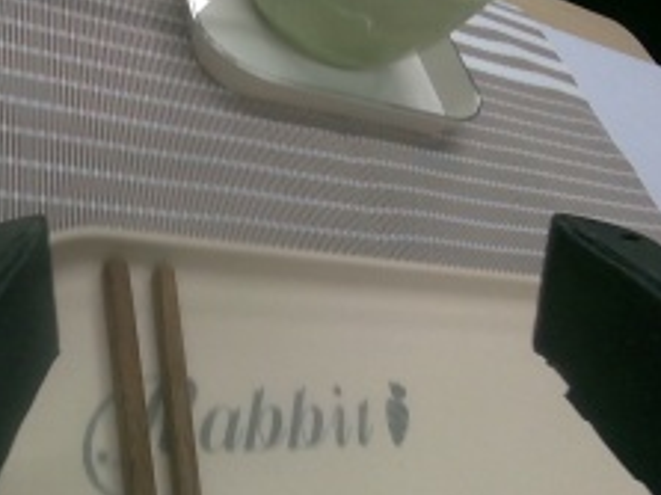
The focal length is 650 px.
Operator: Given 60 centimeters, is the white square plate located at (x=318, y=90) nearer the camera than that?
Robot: yes
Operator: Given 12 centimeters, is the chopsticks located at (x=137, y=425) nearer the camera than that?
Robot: no
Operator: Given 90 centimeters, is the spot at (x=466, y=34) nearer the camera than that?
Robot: yes
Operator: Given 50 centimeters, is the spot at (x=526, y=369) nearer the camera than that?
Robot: yes
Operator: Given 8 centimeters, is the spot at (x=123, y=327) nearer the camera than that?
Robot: no
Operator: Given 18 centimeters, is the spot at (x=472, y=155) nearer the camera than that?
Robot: no
